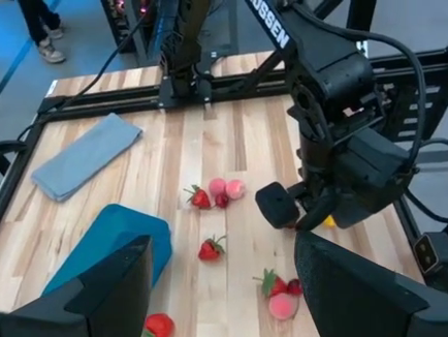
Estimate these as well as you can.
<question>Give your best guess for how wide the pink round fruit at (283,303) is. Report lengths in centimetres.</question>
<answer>Approximately 4.1 cm.</answer>
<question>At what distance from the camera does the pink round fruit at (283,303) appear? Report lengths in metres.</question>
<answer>Roughly 0.455 m.</answer>
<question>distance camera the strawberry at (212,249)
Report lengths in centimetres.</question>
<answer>52.2 cm from the camera.</answer>
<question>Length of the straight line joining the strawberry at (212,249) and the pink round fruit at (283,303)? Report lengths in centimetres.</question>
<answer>~13.0 cm</answer>
